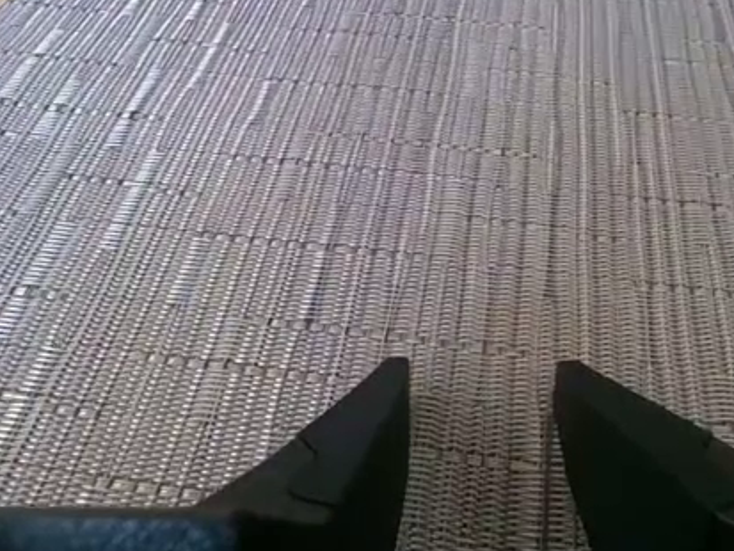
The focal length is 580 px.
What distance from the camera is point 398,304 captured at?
12.9 cm

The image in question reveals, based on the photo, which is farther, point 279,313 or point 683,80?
point 683,80

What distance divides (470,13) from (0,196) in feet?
0.480

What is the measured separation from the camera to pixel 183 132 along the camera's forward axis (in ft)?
0.531

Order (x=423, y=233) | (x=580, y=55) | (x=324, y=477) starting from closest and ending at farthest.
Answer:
(x=324, y=477) → (x=423, y=233) → (x=580, y=55)

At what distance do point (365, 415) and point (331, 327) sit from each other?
0.154 ft

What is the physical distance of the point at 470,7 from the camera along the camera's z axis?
19.2 cm

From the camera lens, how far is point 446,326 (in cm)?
12.6

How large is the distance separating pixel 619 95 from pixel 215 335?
0.434 feet

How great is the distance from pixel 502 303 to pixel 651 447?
63mm

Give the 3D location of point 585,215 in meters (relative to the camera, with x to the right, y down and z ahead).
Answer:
(0.056, -0.015, 0.141)

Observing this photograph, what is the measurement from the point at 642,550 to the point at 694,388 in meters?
0.059

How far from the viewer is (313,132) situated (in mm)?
161

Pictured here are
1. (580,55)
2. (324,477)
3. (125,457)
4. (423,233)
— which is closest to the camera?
(324,477)

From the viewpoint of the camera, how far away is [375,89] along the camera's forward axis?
17.1 centimetres

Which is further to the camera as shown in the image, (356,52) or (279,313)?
(356,52)

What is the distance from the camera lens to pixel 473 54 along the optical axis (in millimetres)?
178

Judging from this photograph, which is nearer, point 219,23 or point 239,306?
point 239,306

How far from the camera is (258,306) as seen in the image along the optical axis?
13.0cm

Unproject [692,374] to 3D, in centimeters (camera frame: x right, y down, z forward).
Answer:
(7.0, 2.1, 11.6)

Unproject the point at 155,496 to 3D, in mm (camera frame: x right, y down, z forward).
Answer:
(-38, 40, 107)

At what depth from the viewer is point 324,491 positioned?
0.199ft

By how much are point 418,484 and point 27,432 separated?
0.076 meters
